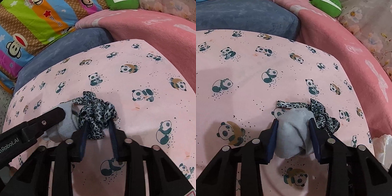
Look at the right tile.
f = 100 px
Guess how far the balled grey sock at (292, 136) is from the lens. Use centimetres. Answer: 10.0 centimetres
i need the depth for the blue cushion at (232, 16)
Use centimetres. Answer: 24.2 centimetres
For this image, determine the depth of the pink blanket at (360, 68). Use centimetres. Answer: 33.8 centimetres
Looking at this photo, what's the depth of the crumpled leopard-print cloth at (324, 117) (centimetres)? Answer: 15.3 centimetres
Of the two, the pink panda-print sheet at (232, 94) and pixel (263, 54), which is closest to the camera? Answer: the pink panda-print sheet at (232, 94)
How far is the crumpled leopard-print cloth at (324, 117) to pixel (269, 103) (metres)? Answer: 0.085 metres
